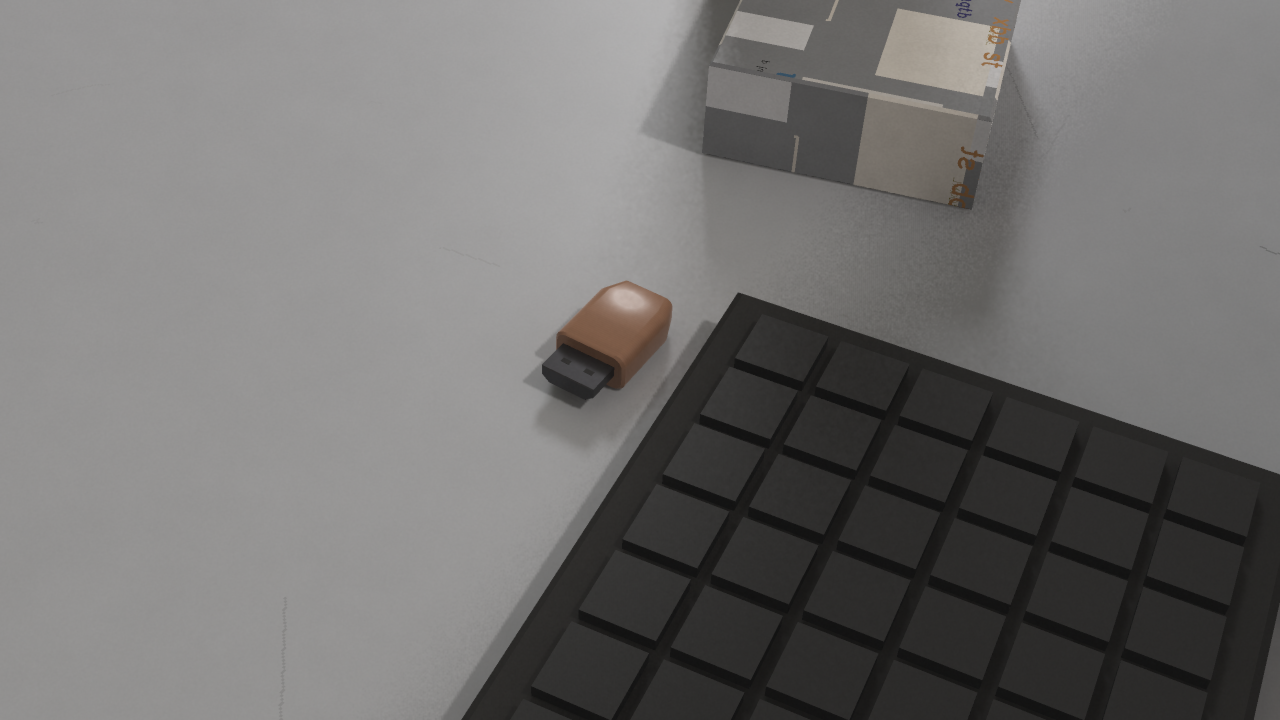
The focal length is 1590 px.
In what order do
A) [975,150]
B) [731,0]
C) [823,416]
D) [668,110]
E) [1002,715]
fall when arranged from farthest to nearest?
[731,0] → [668,110] → [975,150] → [823,416] → [1002,715]

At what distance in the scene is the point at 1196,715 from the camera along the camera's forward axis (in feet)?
0.942

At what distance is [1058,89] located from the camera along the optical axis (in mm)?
457

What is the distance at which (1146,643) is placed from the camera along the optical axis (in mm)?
298

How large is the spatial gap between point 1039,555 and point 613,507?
0.085m

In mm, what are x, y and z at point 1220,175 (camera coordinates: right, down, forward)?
(157, -50, 431)

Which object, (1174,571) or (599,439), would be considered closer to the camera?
(1174,571)

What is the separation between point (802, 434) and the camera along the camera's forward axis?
33.3cm

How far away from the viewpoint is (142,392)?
358 mm

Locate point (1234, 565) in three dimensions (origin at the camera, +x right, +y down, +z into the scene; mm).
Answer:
(117, 40, 312)

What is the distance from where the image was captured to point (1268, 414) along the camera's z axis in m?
0.366

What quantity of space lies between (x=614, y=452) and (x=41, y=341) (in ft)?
0.448

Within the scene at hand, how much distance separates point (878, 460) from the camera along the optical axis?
329 mm

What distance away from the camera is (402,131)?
431mm

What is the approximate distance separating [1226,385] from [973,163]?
3.28 inches

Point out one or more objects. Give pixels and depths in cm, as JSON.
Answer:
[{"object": "plug", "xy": [609, 340], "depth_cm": 36.1}]
